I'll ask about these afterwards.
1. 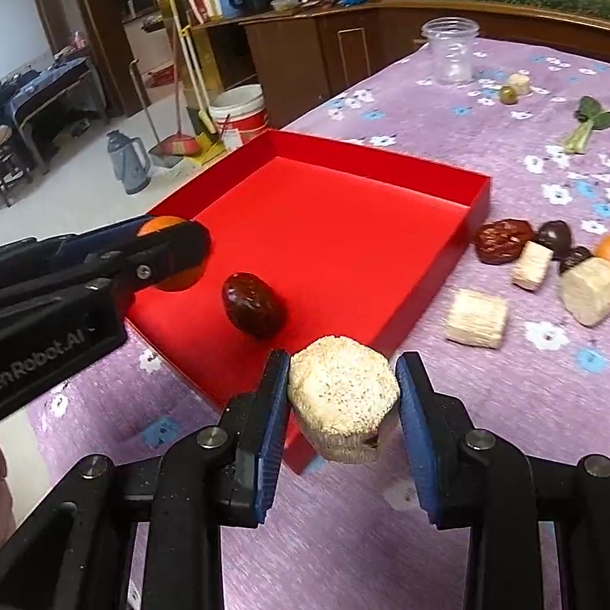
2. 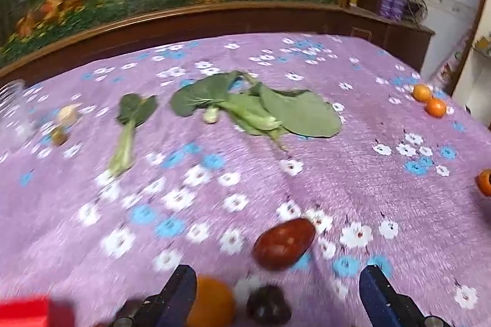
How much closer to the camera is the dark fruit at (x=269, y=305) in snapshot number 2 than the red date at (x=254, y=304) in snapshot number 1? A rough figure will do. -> 82 mm
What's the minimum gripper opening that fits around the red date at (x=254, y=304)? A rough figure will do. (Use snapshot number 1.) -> 32 mm
